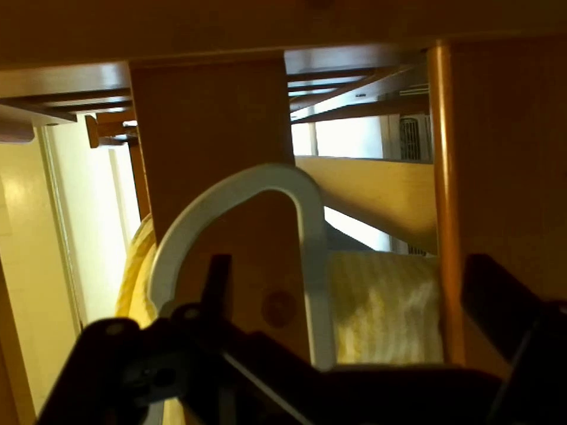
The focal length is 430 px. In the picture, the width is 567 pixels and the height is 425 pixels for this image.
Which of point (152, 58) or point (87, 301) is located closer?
point (152, 58)

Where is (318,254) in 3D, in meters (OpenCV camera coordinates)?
(0.016, 0.019, 0.200)

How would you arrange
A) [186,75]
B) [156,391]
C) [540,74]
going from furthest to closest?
[540,74] → [186,75] → [156,391]

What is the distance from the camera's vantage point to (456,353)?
25.1cm

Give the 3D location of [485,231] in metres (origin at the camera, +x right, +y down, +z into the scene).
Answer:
(0.110, 0.010, 0.241)

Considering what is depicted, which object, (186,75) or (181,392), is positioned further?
(186,75)

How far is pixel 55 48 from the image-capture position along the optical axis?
0.562ft

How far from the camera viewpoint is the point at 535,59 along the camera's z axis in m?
0.230

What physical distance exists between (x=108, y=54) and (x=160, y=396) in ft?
0.446

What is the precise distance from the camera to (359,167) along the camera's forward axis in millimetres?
459

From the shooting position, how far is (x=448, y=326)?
251mm

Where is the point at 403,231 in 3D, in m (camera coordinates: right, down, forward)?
(0.097, 0.016, 0.357)

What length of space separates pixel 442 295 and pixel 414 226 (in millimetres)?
97

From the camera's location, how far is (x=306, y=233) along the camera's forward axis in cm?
19.4

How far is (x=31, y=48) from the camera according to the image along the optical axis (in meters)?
0.169

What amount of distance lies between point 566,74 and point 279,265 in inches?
7.18

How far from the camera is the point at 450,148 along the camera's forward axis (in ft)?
0.757

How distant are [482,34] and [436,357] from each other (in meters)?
0.176

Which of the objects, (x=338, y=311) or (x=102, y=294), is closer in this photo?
(x=338, y=311)

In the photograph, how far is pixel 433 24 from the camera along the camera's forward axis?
0.672 feet

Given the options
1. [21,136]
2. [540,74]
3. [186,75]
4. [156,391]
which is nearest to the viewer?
[156,391]
